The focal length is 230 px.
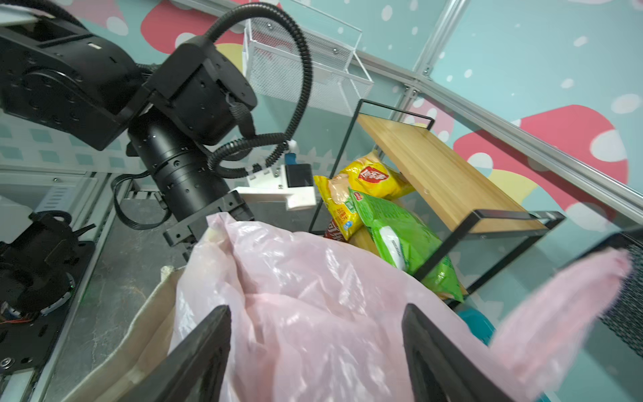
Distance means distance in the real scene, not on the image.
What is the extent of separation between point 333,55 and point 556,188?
1.670ft

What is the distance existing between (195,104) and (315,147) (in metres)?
0.550

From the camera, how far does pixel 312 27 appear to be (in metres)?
0.510

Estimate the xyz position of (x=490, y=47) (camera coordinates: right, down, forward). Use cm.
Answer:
(39.9, -31.0, 51.4)

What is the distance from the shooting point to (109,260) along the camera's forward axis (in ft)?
1.420

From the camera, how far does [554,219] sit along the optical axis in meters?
0.322

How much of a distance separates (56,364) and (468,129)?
862 mm

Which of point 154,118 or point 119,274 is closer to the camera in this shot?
point 154,118

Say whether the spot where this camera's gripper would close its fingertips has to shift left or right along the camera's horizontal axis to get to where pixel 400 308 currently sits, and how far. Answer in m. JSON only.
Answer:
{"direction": "right", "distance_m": 0.055}

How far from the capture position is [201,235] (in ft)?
0.596

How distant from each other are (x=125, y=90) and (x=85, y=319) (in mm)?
385

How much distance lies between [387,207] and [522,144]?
0.292 metres

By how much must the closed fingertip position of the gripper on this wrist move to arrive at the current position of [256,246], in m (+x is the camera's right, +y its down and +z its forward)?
(-0.041, -0.015, 0.062)

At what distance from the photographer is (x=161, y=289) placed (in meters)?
0.185

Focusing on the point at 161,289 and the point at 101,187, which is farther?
the point at 101,187

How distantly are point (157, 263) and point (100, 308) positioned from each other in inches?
4.00

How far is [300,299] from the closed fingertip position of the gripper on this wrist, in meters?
0.046

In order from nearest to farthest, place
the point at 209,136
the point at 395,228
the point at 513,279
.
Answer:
the point at 209,136 < the point at 395,228 < the point at 513,279

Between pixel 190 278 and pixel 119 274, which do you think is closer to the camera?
pixel 190 278

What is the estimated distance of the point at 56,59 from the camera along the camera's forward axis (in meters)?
0.151

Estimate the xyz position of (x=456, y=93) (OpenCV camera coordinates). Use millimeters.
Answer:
(354, -232, 566)

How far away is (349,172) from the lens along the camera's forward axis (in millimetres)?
523

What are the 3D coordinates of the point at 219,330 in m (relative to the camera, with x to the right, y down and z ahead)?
(-0.037, 0.050, 0.086)

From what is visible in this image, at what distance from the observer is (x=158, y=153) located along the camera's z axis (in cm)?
20.2

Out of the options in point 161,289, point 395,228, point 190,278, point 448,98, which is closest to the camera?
point 190,278

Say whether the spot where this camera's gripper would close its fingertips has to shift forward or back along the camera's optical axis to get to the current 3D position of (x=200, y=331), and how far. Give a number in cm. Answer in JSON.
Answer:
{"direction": "back", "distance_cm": 1.8}

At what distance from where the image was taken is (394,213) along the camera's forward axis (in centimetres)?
38.5
